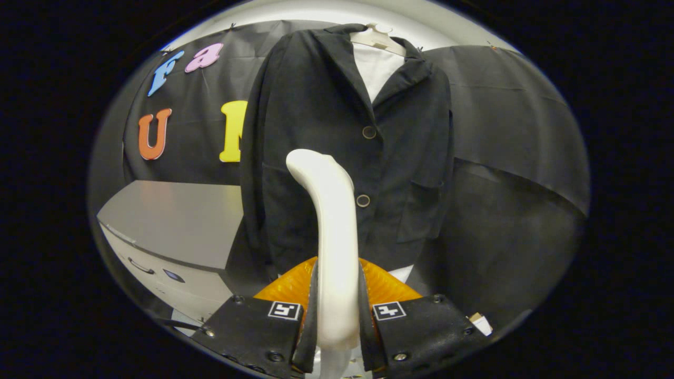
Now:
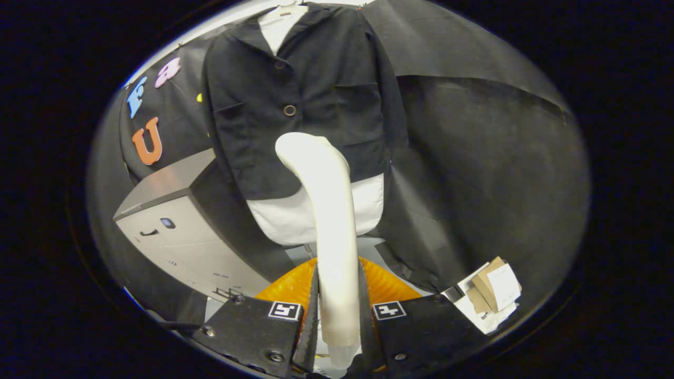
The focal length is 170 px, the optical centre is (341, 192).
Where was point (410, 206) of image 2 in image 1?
hidden
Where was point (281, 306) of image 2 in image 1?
on the gripper
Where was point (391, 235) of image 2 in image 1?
hidden
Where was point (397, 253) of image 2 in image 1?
hidden
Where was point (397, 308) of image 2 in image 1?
on the gripper
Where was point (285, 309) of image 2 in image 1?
on the gripper
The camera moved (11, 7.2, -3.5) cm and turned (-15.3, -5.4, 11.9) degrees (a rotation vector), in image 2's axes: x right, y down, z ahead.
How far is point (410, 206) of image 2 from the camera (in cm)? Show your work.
Same point in image 1: hidden, so can't triangulate
Depth ≈ 89.4 cm
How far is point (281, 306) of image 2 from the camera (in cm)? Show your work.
Same point in image 1: it moves with the camera, so can't triangulate
Depth ≈ 6.1 cm
